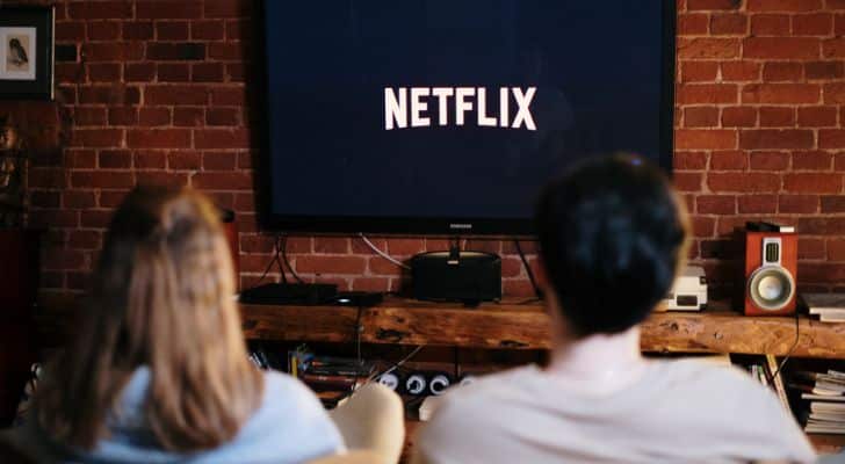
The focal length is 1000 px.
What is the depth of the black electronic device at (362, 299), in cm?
364.6
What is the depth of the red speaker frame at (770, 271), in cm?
337.1
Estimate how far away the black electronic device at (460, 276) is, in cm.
359.0
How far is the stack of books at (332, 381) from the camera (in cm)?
370.9
